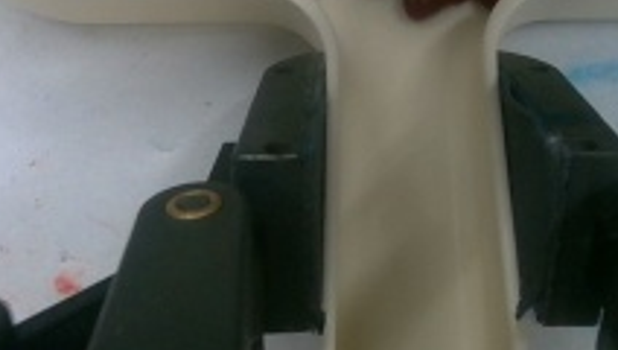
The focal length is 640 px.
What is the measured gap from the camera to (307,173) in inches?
2.78

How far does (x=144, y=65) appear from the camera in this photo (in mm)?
120

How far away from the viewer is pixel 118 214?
115 mm

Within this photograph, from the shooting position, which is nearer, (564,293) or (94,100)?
(564,293)

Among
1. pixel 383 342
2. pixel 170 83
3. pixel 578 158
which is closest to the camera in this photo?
pixel 578 158

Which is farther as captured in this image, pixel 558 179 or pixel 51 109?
pixel 51 109

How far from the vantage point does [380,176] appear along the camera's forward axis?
4.04 inches

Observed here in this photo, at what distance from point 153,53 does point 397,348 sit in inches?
2.73

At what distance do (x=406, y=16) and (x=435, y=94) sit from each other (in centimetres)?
1.5

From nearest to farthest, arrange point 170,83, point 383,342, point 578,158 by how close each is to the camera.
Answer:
point 578,158 → point 383,342 → point 170,83

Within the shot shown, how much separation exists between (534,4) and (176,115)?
65 millimetres

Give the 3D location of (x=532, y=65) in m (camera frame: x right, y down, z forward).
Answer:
(0.033, -0.016, 0.089)

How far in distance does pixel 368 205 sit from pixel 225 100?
3.5 centimetres

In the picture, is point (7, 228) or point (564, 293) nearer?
point (564, 293)

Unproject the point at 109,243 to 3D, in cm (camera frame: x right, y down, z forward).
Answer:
(-3.4, 1.2, 11.4)

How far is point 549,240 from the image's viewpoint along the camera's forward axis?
0.229ft

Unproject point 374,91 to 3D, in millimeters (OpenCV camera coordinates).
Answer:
(11, -14, 104)

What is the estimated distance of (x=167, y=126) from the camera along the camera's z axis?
118 millimetres

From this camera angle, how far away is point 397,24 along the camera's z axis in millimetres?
106

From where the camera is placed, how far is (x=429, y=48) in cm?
10.4

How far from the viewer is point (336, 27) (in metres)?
0.106
